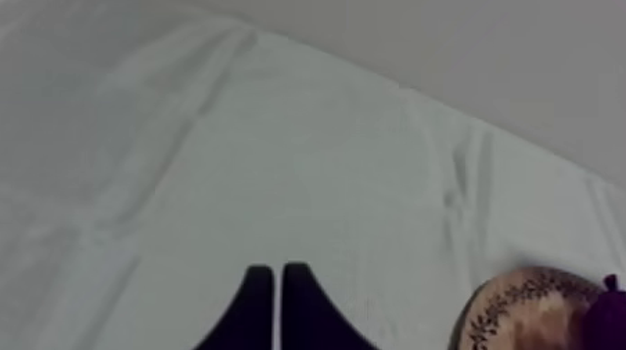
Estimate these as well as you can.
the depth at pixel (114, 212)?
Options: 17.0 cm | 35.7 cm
35.7 cm

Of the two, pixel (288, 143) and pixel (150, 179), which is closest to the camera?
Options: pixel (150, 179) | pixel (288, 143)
pixel (150, 179)

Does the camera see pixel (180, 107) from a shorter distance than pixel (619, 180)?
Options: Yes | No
Yes

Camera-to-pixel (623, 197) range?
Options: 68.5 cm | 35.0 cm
68.5 cm

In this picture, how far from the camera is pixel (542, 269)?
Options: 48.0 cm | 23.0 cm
48.0 cm

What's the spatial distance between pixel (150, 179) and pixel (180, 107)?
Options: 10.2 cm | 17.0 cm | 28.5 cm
10.2 cm

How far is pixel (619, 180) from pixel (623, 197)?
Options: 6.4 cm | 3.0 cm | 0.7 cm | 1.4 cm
3.0 cm

